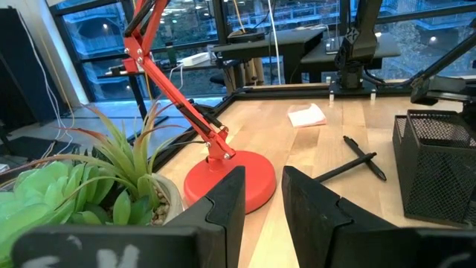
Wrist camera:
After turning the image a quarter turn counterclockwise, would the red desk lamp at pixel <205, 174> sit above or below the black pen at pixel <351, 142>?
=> below
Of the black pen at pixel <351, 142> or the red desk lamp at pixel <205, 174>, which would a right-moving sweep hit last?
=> the black pen
